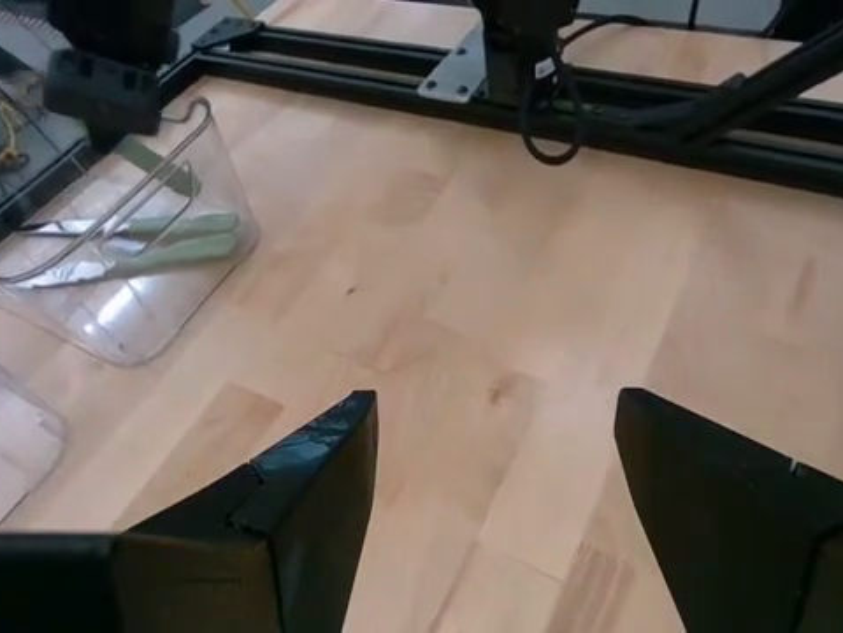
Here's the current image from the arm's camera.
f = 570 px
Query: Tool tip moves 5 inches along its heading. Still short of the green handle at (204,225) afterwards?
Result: Yep.
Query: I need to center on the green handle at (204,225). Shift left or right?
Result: Relative to the gripper, the green handle at (204,225) is on the left.
